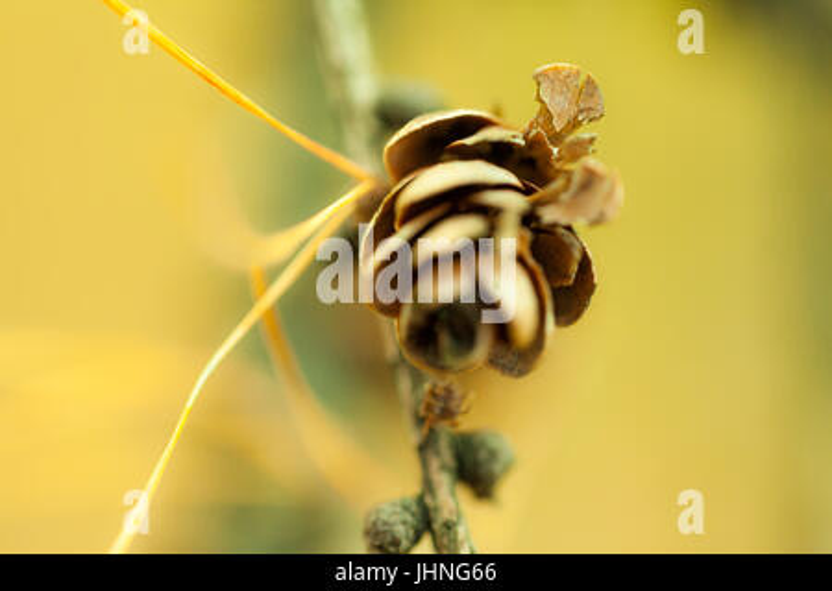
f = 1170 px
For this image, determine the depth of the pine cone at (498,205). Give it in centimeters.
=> 9.0 centimetres
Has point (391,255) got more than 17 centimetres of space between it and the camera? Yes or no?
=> no
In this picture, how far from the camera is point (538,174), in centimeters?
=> 9.8 centimetres
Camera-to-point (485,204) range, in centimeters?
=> 9.0 centimetres
